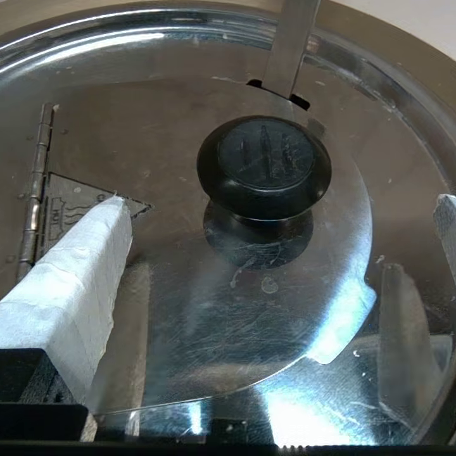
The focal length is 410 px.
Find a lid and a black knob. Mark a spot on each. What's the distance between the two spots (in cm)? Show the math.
Lid: pixel (222, 329), depth ≈ 12.7 cm
Black knob: pixel (263, 164), depth ≈ 12.8 cm
Difference across the image ≈ 5.2 cm
Depth difference = 12.8 - 12.7 = 0.1 cm
Total distance = √(difference across the image² + depth difference²) = √(5.2² + 0.1²) = 5.2 cm
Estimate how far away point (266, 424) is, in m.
0.114
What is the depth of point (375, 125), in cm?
17.9
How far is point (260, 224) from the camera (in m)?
0.144
